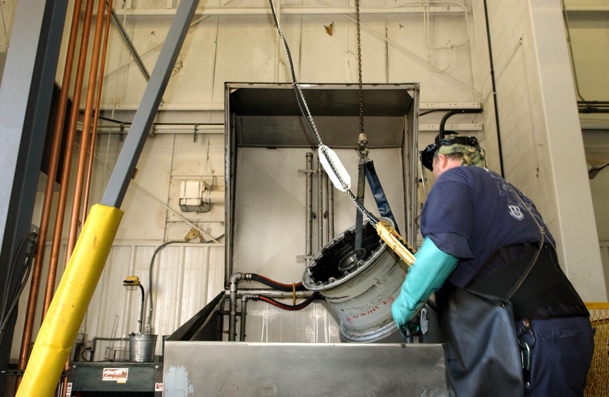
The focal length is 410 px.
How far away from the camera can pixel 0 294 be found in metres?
2.04

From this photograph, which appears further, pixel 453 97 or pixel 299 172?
pixel 453 97

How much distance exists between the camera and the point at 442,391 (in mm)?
1539

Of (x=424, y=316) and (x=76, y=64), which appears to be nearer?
(x=424, y=316)

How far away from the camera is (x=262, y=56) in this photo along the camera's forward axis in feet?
14.9

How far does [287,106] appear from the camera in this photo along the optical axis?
3326 mm

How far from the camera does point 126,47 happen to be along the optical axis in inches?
173

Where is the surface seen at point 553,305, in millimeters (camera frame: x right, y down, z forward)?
(768, 329, 1253)

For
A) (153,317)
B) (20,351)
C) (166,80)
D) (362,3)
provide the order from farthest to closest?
1. (362,3)
2. (153,317)
3. (20,351)
4. (166,80)

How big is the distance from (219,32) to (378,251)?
355cm

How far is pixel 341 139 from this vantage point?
143 inches

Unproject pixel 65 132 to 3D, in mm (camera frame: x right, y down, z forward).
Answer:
(-2250, -616, 3818)

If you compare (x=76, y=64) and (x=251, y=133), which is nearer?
(x=251, y=133)

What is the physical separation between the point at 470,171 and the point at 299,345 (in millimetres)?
914

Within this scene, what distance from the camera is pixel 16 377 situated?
339cm

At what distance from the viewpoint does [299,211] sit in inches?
140

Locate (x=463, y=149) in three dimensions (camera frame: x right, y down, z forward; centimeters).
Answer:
(70, -21, 177)

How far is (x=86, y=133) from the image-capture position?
3189 millimetres

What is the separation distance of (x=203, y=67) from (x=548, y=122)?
3419 mm

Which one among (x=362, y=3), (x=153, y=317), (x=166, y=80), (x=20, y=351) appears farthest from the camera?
(x=362, y=3)

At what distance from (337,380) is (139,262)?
10.0 feet

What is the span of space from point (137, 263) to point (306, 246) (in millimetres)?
1787

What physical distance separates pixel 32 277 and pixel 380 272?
2.27 m
